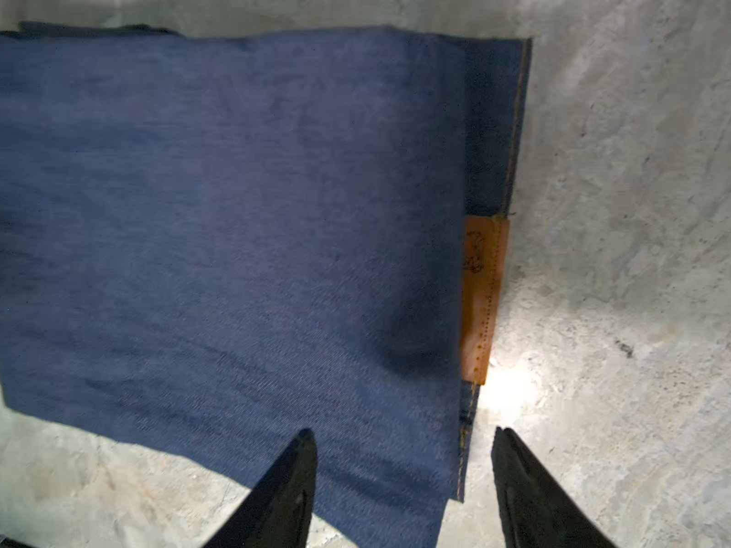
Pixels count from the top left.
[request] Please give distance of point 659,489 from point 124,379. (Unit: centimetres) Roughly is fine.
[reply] 29
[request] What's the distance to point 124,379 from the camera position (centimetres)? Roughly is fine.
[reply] 21
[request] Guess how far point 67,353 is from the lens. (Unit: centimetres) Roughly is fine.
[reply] 22
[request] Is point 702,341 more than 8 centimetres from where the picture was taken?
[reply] yes
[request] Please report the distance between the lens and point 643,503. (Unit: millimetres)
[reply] 125
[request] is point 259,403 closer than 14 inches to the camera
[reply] yes
